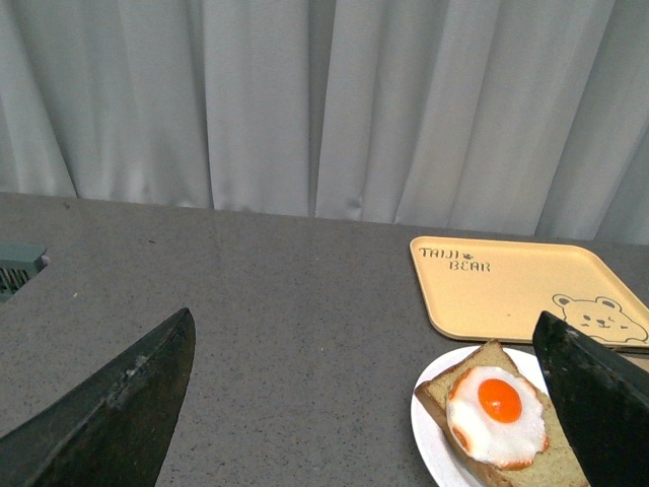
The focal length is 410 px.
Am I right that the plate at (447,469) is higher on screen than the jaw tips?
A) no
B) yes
A

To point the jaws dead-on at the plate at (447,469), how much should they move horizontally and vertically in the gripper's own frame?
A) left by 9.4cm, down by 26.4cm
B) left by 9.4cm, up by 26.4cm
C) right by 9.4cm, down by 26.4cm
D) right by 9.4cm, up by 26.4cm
C

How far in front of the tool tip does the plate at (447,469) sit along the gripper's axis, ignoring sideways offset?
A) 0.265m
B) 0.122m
B

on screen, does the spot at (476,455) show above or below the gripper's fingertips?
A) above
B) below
B

